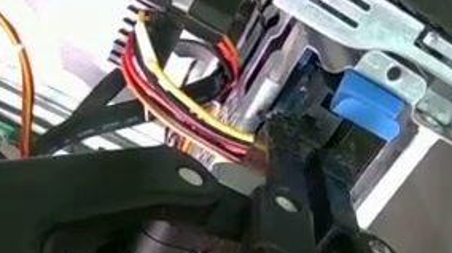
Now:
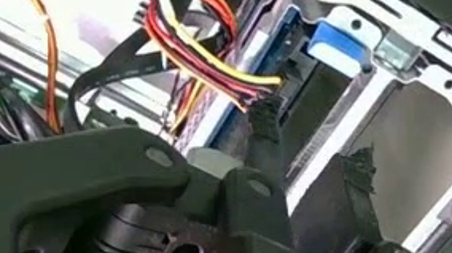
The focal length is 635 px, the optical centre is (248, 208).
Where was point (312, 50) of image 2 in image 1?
[337, 106]
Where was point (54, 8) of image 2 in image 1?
[30, 36]
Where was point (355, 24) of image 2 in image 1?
[393, 73]
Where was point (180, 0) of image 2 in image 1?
[164, 38]
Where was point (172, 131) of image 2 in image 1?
hidden
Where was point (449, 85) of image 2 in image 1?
out of view
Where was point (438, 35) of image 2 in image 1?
out of view
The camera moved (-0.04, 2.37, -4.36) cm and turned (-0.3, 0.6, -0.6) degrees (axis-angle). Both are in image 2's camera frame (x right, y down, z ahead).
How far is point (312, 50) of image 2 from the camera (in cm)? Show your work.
Match in image 1: (337, 106)
Lens distortion: small
Corrected for the turn = (337, 106) rotated by (0.3, -0.6, 0.6) degrees = (331, 104)
Disparity in y = 104 - 50 = 54 px
Pixels from centre = 104 - 208 = -104 px
Depth = (focal length * move down - pixels from centre * move ahead) / disparity = (635 * 2.37 - (-104) * (-4.36)) / 54 = (1504.95 - 453.44) / 54 = 1051.51 / 54 = 19.5 cm
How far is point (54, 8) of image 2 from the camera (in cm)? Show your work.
Match in image 1: (30, 36)
Lens distortion: small
Corrected for the turn = (30, 36) rotated by (0.3, -0.6, 0.6) degrees = (24, 29)
Disparity in x = 24 - 54 = -30 px
Pixels from centre = 24 - 248 = -224 px
Depth = (focal length * move right - pixels from centre * move ahead) / disparity = (635 * (-0.04) - (-224) * (-4.36)) / (-30) = (-25.4 - 976.64) / (-30) = -1002.04 / (-30) = 33.4 cm
